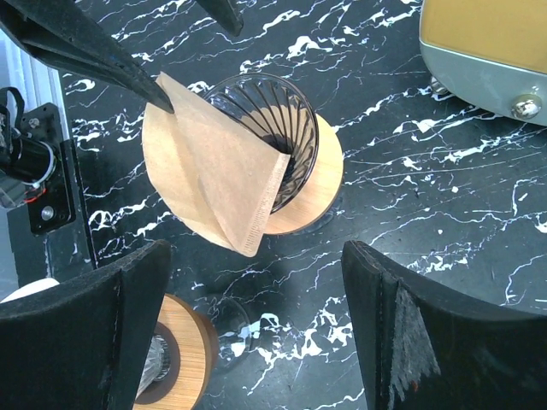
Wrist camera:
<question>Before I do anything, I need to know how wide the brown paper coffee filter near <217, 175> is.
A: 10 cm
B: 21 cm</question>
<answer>A</answer>
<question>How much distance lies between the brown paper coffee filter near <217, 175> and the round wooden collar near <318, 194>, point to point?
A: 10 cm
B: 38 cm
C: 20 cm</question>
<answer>A</answer>
